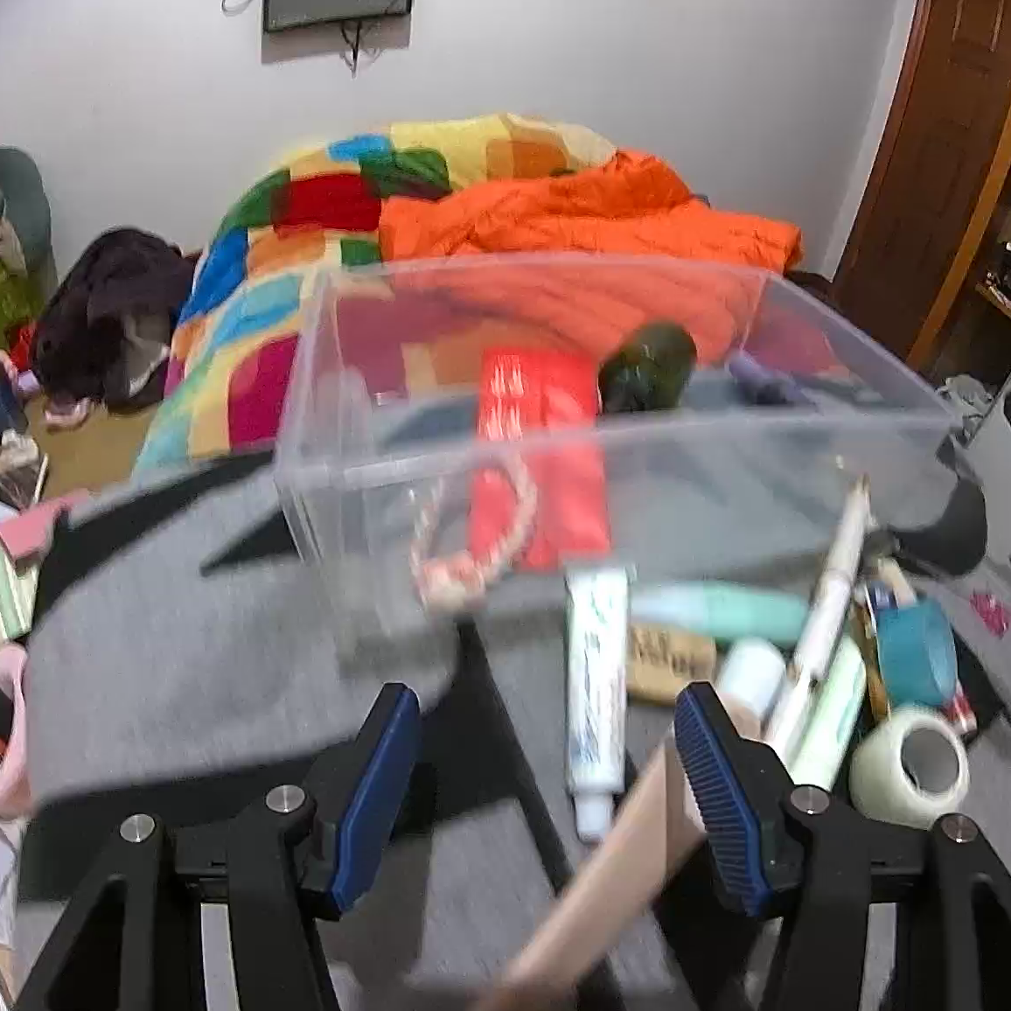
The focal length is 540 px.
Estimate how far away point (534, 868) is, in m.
0.128
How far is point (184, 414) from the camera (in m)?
0.380
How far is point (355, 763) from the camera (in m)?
0.085
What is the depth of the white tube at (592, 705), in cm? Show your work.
True size ≈ 1.7 cm
Endpoints: (567, 705), (626, 705)
Apparent size = 626 − 567 = 59 px
Distance from the camera = focal length × true size ÷ apparent size = 540 × 1.7 ÷ 59 = 15.6 cm
